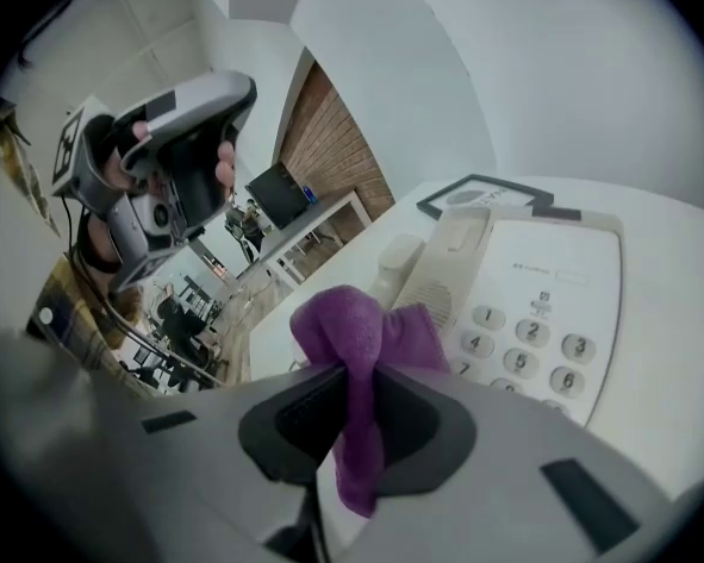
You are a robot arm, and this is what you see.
### How far back from the lens is the surface at [359, 369]?
100 millimeters.

### Point to the cloth. Answer "null" if you can't see it.
[359, 345]

### How far off is the handset from whoever took this picture? Answer "null" if you can't see it.
142 millimeters.

### From the viewpoint of this shot, is the surface at [323, 299] under 50 millimeters away? Reply YES or NO.
NO.

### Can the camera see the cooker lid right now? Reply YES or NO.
NO.

